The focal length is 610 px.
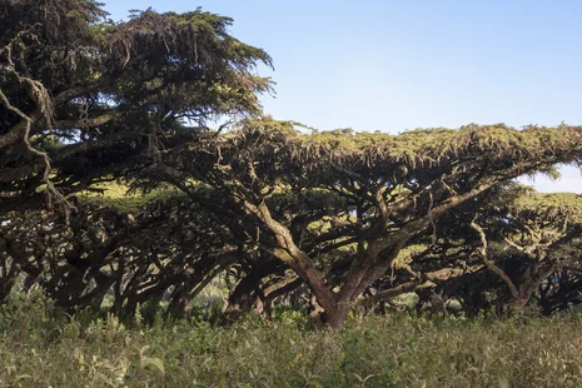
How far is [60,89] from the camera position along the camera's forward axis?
1323 cm

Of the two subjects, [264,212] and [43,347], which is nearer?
[43,347]

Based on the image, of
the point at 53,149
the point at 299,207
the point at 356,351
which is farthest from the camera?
the point at 299,207

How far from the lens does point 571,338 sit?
28.5ft

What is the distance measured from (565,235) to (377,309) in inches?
397

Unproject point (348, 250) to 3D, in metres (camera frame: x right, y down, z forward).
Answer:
(2.28, 2.25, 24.12)

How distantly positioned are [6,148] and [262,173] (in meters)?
6.36

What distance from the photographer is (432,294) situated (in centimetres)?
2703

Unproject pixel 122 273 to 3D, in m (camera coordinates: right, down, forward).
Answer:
(-6.52, 3.07, 23.46)

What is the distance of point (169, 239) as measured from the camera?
2093cm

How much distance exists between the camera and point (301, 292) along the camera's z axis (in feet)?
122

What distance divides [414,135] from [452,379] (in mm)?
11448

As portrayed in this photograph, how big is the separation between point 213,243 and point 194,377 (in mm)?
16639

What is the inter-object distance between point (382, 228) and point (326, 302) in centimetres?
272

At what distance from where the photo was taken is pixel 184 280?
79.0ft

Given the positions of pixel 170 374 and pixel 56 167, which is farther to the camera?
pixel 56 167

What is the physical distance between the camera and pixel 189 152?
15119 millimetres

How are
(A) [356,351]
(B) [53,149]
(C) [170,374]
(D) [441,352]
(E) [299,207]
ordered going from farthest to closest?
(E) [299,207] > (B) [53,149] > (D) [441,352] > (A) [356,351] > (C) [170,374]

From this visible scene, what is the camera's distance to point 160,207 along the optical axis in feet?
64.2

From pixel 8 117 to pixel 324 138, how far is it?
725 cm

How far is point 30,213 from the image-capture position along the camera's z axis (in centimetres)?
1896

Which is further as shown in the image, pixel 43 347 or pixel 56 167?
pixel 56 167

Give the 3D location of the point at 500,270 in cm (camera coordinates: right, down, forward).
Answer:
(772, 284, 2256)
